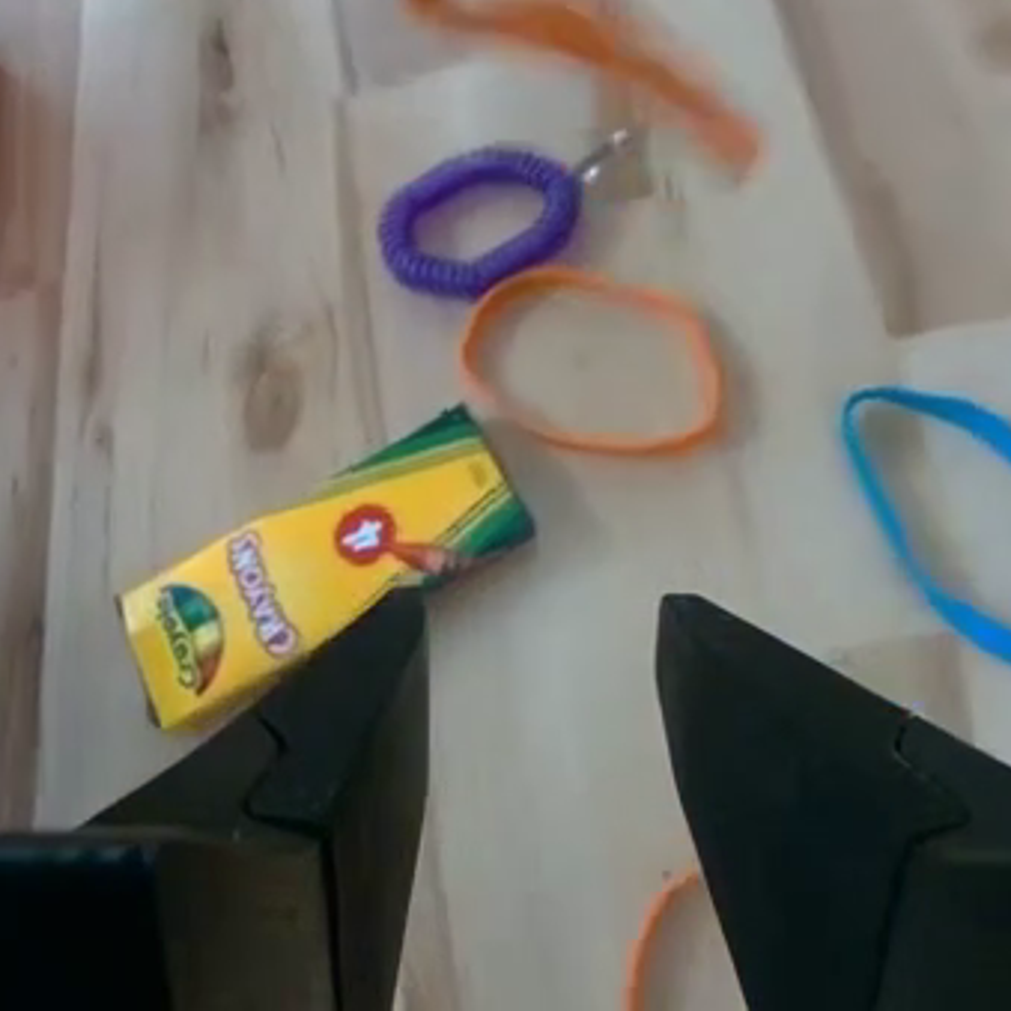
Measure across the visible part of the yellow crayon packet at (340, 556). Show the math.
Real size ≈ 9.7 cm
Endpoints: (140, 673), (498, 465)
Apparent size = √((498 - 140)² + (673 - 465)²) = 414 px
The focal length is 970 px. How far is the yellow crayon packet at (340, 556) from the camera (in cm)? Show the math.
Distance = focal length · real size / apparent size = 970 · 9.7 / 414 = 22.7 cm
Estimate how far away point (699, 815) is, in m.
0.09
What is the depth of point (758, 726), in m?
0.08
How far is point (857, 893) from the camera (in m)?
0.06
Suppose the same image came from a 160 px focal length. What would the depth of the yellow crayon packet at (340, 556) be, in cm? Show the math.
Distance = focal length · real size / apparent size = 160 · 9.7 / 414 = 3.7 cm
